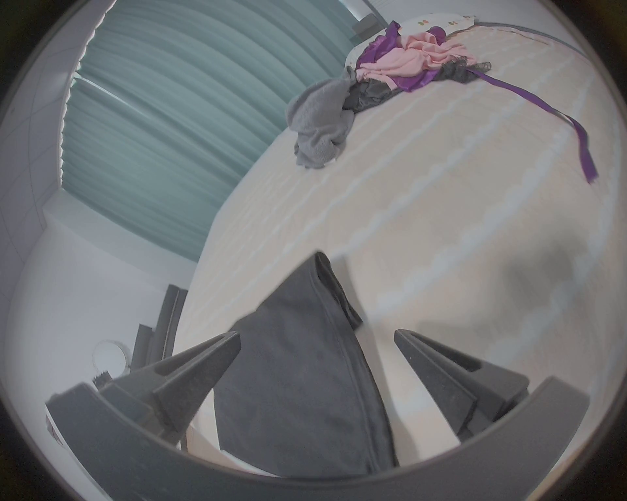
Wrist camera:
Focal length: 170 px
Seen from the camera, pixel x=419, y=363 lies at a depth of 6 cm.
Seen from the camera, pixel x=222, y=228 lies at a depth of 81 cm.
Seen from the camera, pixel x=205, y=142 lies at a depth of 119 cm.
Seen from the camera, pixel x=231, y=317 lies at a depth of 32 cm.
